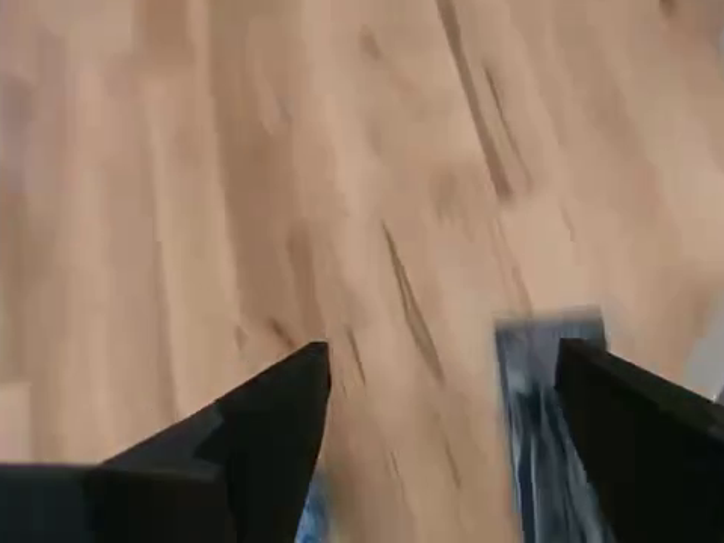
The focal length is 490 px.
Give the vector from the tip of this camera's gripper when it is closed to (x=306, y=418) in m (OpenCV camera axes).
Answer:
(-0.028, 0.007, -0.021)

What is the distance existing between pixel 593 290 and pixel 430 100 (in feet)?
0.51

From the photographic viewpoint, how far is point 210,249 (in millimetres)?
328

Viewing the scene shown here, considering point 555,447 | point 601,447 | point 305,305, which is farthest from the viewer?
point 305,305

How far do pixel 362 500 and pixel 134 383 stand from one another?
162 mm

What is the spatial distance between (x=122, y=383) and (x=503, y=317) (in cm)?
24.1

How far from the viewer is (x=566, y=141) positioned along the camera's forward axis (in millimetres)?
286

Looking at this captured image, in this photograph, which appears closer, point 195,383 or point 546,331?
point 546,331

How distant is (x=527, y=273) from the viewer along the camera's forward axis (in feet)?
0.90

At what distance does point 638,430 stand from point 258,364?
25.3cm

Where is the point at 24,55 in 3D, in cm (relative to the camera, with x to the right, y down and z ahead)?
(-27.3, -17.6, 41.4)

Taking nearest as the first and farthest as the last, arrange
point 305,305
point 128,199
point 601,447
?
point 601,447 → point 305,305 → point 128,199

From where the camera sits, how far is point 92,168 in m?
0.37

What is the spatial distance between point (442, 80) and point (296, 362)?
272 millimetres

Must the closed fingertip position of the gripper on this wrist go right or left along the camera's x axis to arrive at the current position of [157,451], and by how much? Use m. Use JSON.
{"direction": "left", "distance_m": 0.043}

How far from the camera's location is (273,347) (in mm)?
301

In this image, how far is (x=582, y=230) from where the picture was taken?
271 millimetres

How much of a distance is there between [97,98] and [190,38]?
0.279 ft

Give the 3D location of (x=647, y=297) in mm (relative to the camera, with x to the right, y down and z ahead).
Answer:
(156, 14, 254)

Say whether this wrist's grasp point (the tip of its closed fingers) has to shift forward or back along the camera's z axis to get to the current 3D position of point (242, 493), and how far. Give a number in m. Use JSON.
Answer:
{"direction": "back", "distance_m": 0.046}

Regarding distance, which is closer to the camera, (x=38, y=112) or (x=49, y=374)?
(x=49, y=374)

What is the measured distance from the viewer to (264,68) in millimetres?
353

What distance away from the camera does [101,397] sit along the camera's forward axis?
321 mm

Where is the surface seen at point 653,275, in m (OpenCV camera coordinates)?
(0.160, 0.002, 0.256)

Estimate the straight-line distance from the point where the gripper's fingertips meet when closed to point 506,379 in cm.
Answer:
17.1

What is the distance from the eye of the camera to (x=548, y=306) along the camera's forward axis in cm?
26.6
